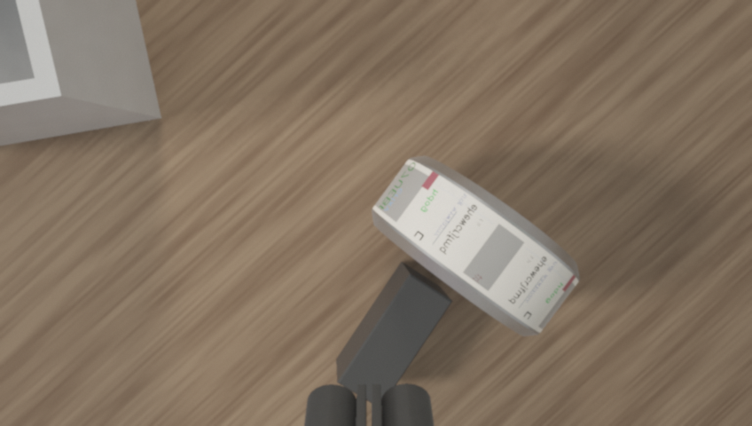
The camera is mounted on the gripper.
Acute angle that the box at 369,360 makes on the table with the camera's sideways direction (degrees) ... 56 deg
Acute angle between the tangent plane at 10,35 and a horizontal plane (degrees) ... 0 deg
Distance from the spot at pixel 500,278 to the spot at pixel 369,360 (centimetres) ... 8.3cm
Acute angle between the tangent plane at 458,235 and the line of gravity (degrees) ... 65 deg
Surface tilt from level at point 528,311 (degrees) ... 28 deg
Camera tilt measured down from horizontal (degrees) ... 82 deg
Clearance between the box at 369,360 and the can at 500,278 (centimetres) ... 0.8cm
